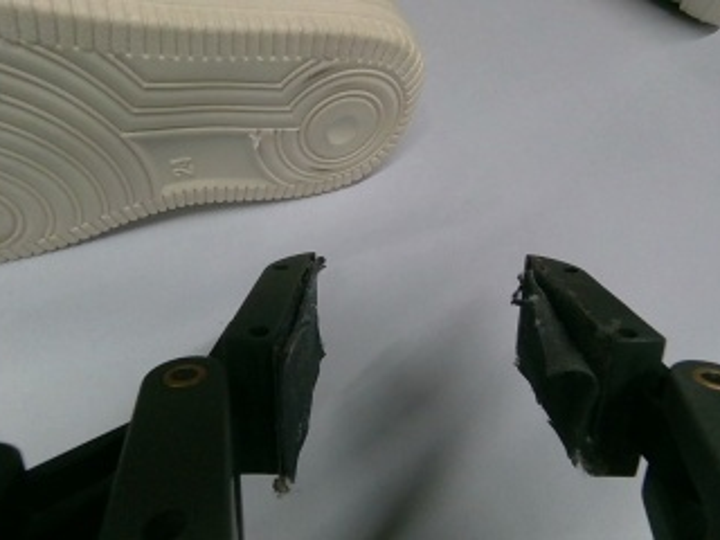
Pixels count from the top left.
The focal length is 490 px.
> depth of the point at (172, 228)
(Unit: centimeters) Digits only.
14.2
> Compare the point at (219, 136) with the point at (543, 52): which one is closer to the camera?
point at (219, 136)
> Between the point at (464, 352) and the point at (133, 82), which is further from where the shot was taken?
point at (464, 352)
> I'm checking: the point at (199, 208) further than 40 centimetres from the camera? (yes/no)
no
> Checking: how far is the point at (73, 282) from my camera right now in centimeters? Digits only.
13.1
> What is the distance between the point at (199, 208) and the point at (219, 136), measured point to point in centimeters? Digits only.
3.3
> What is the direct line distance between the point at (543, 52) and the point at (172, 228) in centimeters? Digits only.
16.8
